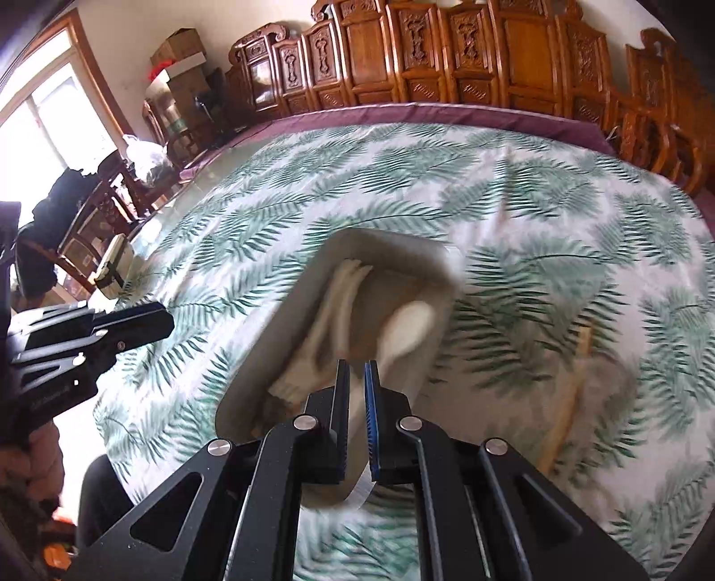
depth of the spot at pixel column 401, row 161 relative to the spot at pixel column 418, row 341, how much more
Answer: roughly 7.1 in
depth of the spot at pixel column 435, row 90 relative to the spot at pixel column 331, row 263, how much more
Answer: roughly 24.1 in
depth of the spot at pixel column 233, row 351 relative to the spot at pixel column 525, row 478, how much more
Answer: roughly 8.5 in
